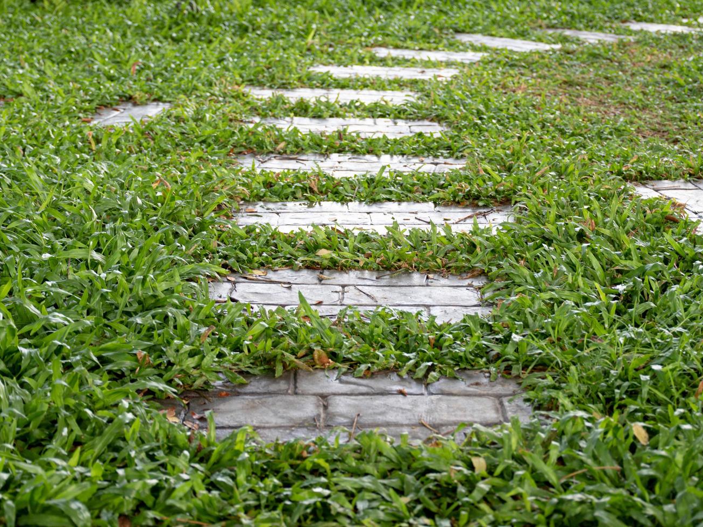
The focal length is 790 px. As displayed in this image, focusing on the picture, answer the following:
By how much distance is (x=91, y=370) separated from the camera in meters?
2.46

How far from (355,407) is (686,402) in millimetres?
987

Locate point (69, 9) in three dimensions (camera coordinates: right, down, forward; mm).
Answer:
(-3008, -2714, 8513)

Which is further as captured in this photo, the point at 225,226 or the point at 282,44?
the point at 282,44

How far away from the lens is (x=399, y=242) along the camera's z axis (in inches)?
139

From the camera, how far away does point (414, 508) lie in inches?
78.9

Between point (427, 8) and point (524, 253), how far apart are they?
22.6 ft

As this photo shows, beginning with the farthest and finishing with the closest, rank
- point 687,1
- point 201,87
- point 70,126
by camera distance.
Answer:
point 687,1 > point 201,87 > point 70,126

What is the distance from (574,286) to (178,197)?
192 centimetres

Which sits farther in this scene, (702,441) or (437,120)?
(437,120)

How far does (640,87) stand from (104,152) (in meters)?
4.32

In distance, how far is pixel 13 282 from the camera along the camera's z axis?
2786 millimetres

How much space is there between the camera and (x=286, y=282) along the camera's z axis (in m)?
3.24

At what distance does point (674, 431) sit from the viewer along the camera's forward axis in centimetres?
217

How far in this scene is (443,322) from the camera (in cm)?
285

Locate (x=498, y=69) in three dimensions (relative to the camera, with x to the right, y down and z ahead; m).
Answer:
(1.30, -1.73, 6.99)

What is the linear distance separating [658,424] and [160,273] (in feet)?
6.07

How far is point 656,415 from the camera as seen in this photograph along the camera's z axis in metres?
2.25

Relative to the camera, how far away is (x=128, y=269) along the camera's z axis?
3.03 metres

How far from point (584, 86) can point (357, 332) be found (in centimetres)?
456

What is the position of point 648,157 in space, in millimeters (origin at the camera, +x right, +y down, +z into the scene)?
(1726, -617, 4561)

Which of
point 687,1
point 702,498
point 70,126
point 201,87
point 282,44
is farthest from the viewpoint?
point 687,1

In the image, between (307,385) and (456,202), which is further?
(456,202)
